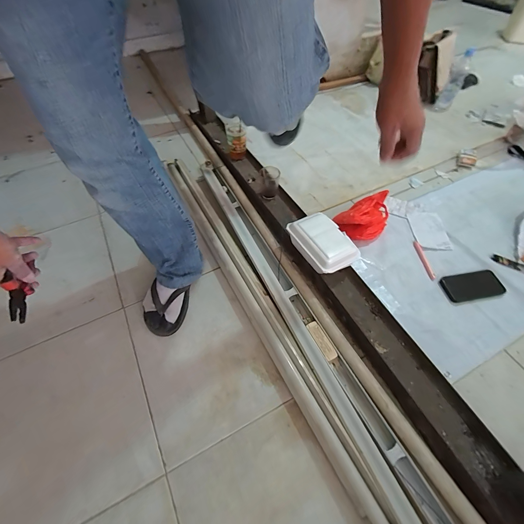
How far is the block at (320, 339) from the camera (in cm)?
66.8
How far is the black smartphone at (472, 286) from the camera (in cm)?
75.9
